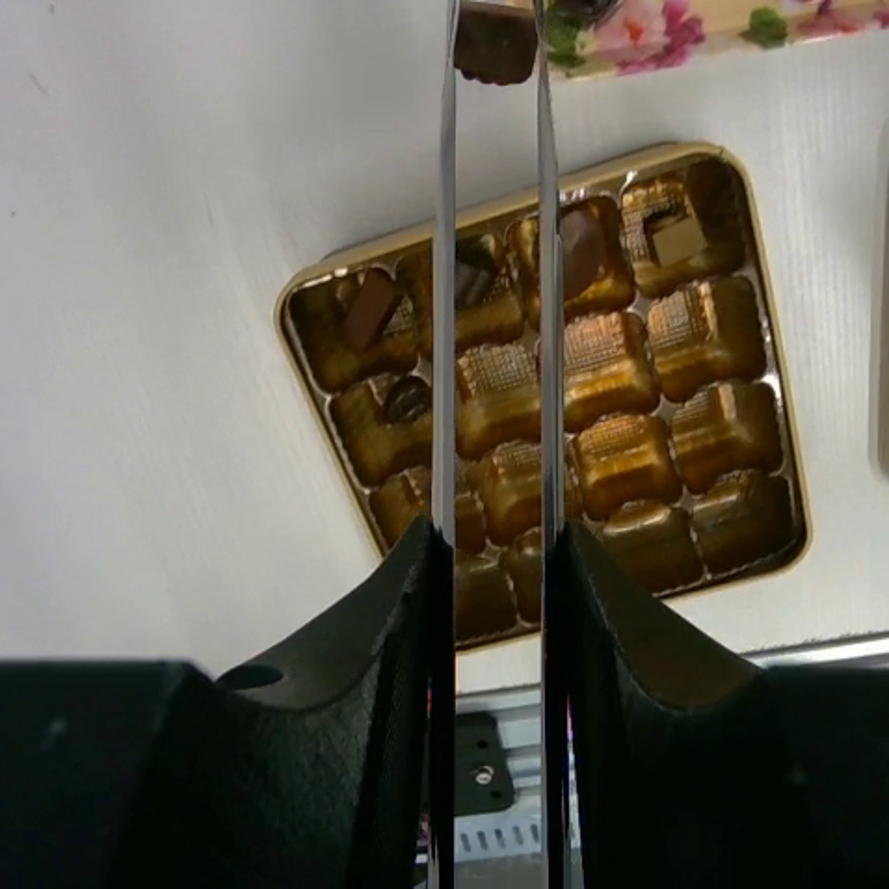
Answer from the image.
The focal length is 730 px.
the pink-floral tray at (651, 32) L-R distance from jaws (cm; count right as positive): 6
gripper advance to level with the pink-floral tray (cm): 22
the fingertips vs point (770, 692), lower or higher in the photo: higher
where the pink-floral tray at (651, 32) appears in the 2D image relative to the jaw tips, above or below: above
